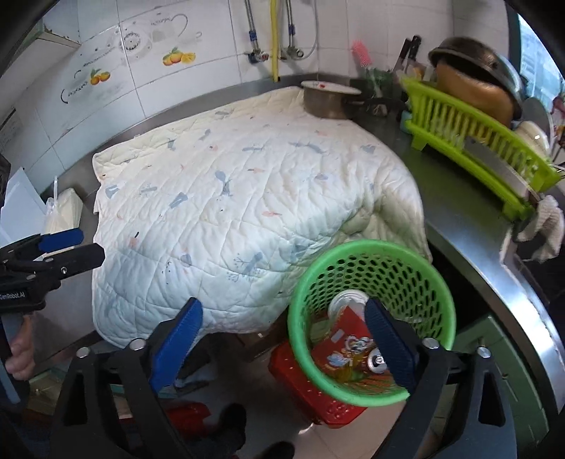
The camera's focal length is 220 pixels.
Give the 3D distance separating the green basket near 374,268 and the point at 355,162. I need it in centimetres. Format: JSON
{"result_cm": 20.6}
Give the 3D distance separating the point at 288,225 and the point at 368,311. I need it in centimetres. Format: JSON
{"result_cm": 21.5}
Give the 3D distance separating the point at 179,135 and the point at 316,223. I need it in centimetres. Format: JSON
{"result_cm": 51.4}
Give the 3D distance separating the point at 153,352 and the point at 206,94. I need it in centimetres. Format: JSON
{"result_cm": 69.2}
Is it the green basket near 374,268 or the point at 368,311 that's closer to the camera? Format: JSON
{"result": "point at 368,311"}
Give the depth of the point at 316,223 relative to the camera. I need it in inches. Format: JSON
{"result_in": 12.9}
